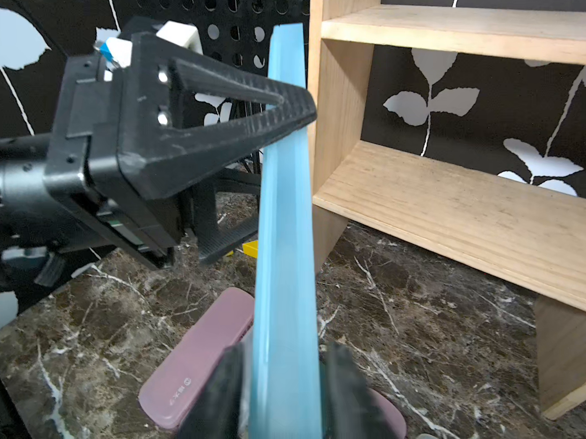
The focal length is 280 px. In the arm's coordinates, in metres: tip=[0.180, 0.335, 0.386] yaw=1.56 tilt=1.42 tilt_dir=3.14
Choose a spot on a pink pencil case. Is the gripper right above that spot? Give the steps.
Pink pencil case: pixel (172, 389)
Where the gripper would land: (282, 355)
Error right in the image ≈ -0.029 m
Error up in the image ≈ -0.015 m
Image right, in the arm's axes = (cos(yaw), sin(yaw)) = (cos(1.56), sin(1.56)) = (0.011, 1.000)
Image up, in the arm's axes = (-sin(yaw), cos(yaw)) = (-1.000, 0.011)
Move = error right × image right + error up × image up = -0.029 × (0.011, 1.000) + (-0.015) × (-1.000, 0.011) = (0.015, -0.029) m
Target = tip + move = (0.180, 0.335) + (0.015, -0.029) = (0.195, 0.306) m
Distance to move = √(0.015² + (-0.029)²) = 0.033 m
Lined up (within 0.02 m)? 0.033 ≥ 0.02, so no
